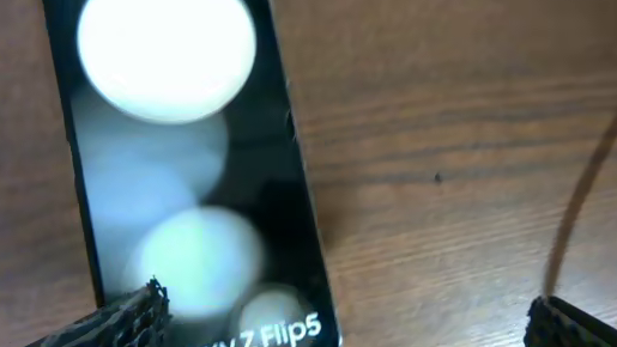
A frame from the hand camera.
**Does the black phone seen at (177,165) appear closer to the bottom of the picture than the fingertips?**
no

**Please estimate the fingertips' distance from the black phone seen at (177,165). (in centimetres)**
7.6 cm

